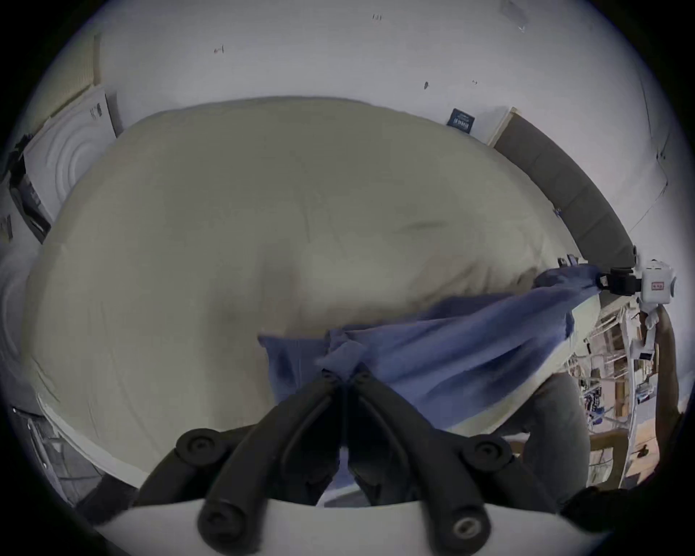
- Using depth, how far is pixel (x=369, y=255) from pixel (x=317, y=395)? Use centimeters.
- ~19.9 cm
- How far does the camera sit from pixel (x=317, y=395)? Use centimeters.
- ~7.7 cm
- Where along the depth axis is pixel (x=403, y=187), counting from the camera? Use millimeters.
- ~351 mm
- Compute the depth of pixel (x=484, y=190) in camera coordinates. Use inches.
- ~18.2 in
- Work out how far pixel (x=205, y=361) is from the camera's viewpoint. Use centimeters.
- ~15.7 cm
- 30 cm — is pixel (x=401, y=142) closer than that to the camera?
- nope
